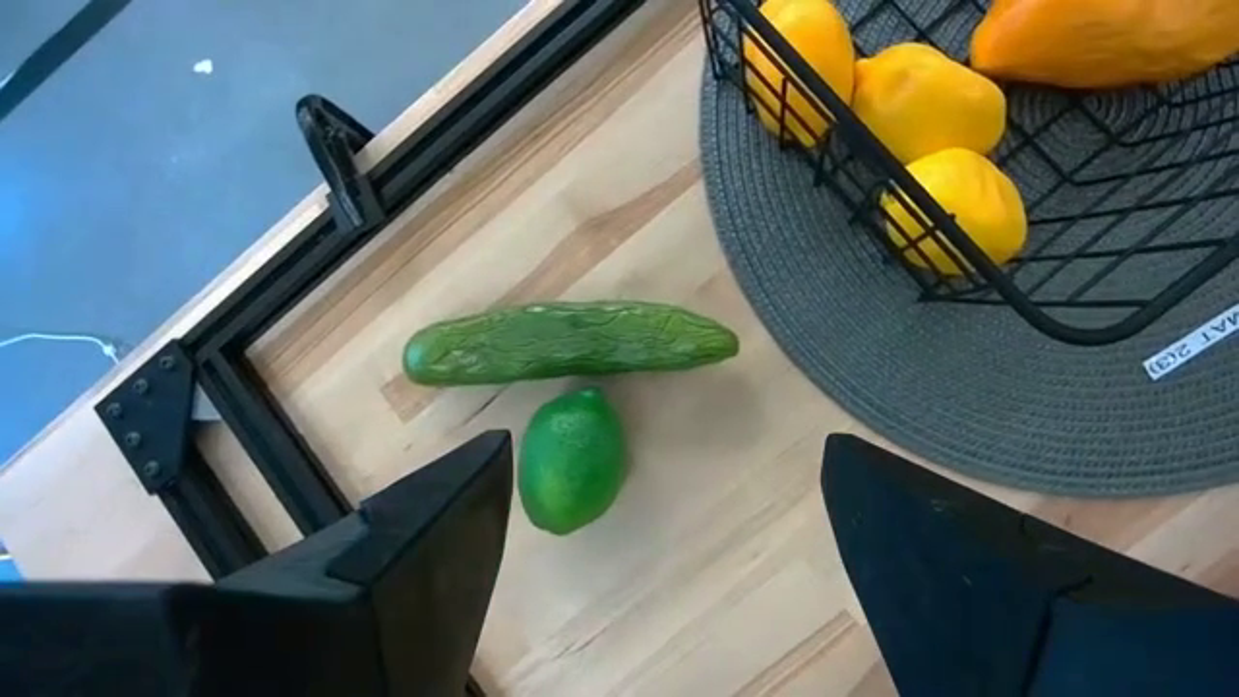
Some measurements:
Horizontal move in the image needed to bring the cucumber to the yellow lemon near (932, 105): right.
Along the image's vertical axis, the cucumber is displaced from the lime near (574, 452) in this direction: up.
In this shot, the vertical image direction of the cucumber with respect to the yellow lemon is down.
compared to the lime, the yellow lemon is more to the right in this shot.
